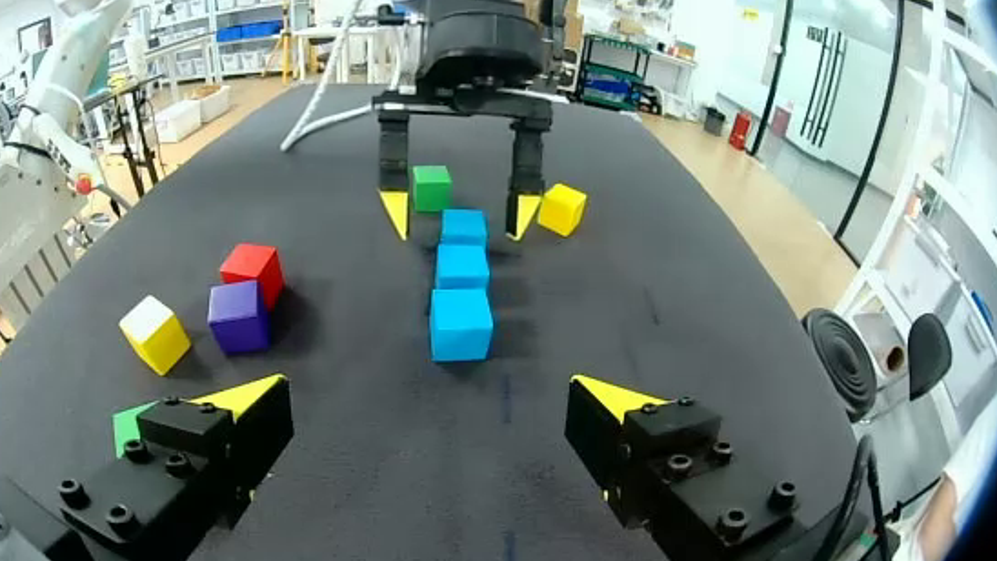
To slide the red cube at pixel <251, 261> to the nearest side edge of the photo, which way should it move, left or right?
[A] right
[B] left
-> B
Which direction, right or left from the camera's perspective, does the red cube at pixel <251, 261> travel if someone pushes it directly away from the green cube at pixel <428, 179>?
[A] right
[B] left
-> B
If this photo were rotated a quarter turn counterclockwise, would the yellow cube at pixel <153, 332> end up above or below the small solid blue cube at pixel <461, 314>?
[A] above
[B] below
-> B
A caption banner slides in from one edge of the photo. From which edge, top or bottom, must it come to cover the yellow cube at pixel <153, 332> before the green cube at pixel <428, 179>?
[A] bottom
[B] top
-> A
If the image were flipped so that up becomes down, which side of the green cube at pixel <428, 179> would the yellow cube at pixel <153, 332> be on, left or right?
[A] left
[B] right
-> A
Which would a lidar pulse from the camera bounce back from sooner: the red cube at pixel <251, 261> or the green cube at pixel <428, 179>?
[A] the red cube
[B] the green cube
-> A
